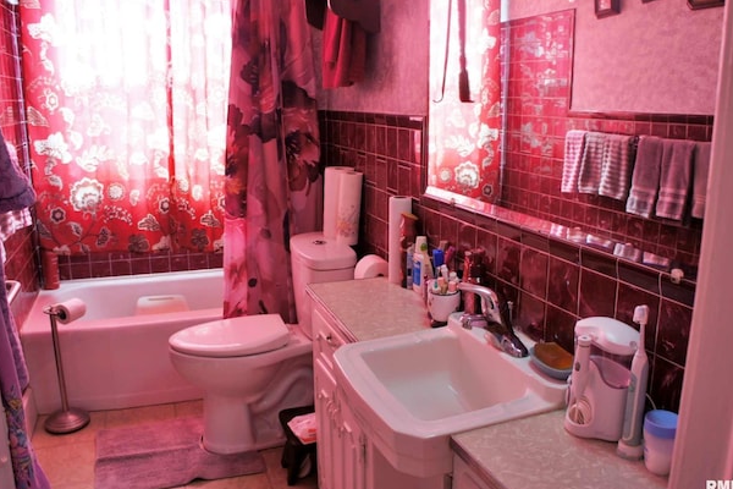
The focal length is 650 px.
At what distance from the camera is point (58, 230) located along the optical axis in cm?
337

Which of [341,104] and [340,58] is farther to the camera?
[341,104]

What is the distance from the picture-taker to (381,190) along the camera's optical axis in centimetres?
270

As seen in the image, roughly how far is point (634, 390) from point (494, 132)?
0.92 metres

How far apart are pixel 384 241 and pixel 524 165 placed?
100 cm

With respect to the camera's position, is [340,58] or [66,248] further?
[66,248]

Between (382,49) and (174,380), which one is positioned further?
(174,380)

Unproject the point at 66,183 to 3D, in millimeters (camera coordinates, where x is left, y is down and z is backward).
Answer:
(1522, -307, -3330)

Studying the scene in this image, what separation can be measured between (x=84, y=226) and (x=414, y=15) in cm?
211

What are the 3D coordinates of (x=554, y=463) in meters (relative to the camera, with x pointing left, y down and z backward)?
(-0.35, 0.41, -1.22)

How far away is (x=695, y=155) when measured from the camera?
4.05 ft

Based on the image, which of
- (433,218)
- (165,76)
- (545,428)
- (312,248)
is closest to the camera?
(545,428)

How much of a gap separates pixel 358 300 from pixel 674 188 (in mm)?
1141

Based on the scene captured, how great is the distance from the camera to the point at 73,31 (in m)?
3.19

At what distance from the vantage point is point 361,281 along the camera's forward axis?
240 cm

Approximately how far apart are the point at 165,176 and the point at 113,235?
0.41m

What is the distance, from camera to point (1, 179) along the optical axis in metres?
1.74

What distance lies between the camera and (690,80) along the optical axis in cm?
125

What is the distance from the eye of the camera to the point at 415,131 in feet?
7.71

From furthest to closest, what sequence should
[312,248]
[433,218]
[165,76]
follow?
[165,76], [312,248], [433,218]

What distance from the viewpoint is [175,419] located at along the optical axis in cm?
308

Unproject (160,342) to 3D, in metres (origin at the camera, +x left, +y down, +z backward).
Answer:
(1.00, 0.48, -3.19)

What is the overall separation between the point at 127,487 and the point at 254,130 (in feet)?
5.24
